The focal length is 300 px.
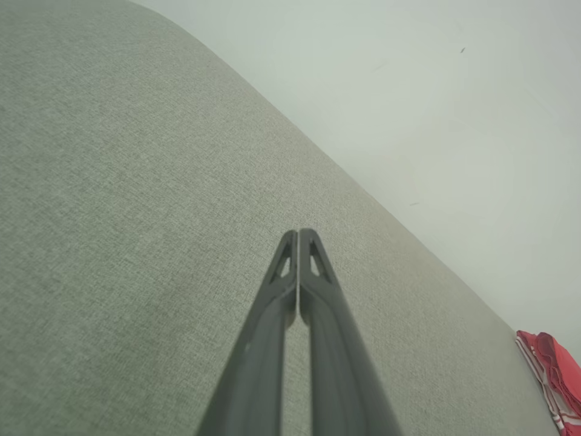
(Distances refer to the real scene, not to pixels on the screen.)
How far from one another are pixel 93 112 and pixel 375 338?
277 millimetres

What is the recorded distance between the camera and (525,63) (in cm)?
46.8

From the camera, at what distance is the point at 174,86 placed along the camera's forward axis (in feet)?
0.928

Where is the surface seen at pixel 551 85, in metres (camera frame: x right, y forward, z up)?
(0.444, 0.478, 0.226)

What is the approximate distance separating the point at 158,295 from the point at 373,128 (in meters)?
0.518

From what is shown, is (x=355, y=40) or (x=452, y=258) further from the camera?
(x=452, y=258)

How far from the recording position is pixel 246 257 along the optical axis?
0.212 metres

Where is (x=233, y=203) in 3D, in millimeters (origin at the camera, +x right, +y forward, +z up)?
(-44, 234, 11)

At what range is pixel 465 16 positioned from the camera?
0.449 m

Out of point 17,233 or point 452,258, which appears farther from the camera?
point 452,258

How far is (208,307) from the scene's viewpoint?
6.98 inches

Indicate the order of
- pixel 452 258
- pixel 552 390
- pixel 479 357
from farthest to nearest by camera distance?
pixel 452 258
pixel 552 390
pixel 479 357

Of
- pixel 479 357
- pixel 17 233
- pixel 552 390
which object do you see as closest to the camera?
pixel 17 233

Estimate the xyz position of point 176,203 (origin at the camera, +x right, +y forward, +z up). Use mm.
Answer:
(-77, 201, 10)

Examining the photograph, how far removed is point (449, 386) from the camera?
0.280m

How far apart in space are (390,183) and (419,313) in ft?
1.204

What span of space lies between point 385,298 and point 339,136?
387 mm

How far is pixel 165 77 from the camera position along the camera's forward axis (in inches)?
11.24

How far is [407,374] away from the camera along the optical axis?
9.80 inches

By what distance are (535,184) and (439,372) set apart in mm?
506

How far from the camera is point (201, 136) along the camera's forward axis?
25.8cm

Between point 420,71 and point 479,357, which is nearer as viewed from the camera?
point 479,357

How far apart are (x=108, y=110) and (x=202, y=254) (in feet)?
0.426
